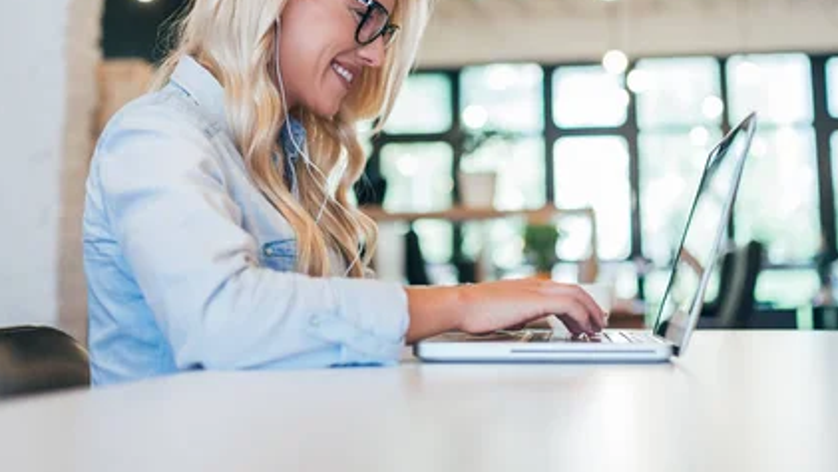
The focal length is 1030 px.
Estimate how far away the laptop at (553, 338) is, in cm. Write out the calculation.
Opposite edges: (416, 352), (757, 117)
Physical size ~ 46.7 cm
Size in the image = sqrt((757 - 416)**2 + (352 - 117)**2) = 414 px
Depth = focal length * physical size / size in the image = 1030 * 46.7 / 414 = 116.2 cm
